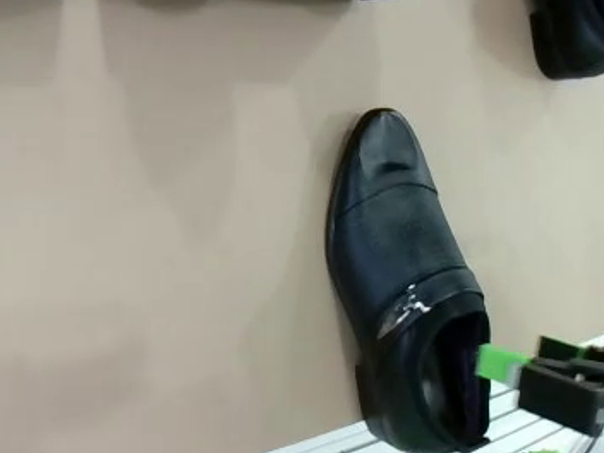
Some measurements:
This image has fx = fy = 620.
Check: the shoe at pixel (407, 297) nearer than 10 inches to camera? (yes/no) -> no
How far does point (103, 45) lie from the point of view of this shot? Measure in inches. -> Point (103, 45) sits about 16.0 inches away.
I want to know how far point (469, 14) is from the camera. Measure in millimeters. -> 589 millimeters from the camera.
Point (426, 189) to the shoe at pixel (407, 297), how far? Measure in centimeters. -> Just about 9.8 centimeters.
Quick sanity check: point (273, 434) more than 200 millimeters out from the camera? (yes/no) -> yes
